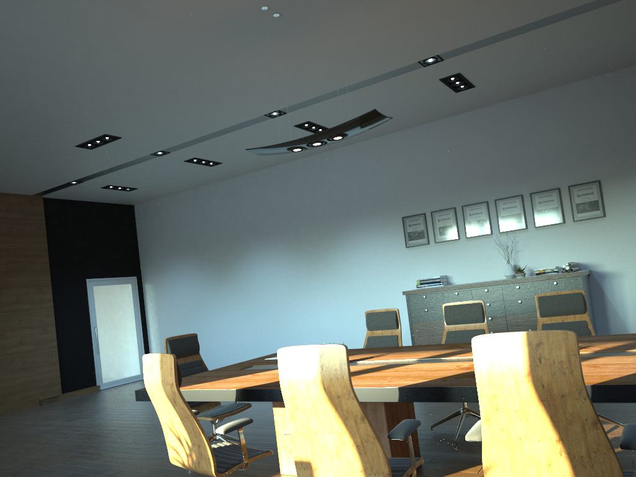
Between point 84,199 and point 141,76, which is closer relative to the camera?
point 141,76

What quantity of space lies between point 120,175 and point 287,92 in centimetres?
413

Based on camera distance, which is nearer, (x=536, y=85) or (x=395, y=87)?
(x=395, y=87)

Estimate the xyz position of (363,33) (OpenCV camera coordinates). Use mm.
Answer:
(426, -2154, 5136)

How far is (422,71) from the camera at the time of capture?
6265 millimetres

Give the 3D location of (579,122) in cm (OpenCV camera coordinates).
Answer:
(344, -187, 725)

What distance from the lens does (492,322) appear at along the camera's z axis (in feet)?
23.6

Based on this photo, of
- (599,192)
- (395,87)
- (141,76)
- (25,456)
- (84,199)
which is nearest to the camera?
(141,76)

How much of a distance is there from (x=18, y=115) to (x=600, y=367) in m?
6.17

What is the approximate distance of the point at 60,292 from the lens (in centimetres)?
1020

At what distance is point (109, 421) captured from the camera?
24.0 ft

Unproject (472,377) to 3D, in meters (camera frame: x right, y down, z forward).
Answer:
(0.85, 0.63, 3.04)

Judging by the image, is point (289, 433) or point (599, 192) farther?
point (599, 192)

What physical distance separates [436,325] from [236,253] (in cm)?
438

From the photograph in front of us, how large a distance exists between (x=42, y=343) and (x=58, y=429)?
298cm

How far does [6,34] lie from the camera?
4400 mm

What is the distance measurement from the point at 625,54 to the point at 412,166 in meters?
3.10

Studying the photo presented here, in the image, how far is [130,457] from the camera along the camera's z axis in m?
5.34

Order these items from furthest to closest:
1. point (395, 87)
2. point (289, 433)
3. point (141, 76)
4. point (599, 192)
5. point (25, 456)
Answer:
point (599, 192) > point (395, 87) > point (25, 456) > point (141, 76) > point (289, 433)

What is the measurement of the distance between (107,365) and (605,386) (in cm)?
1010

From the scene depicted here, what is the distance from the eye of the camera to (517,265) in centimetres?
771

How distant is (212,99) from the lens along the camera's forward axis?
6319mm

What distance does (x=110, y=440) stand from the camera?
6.19 meters
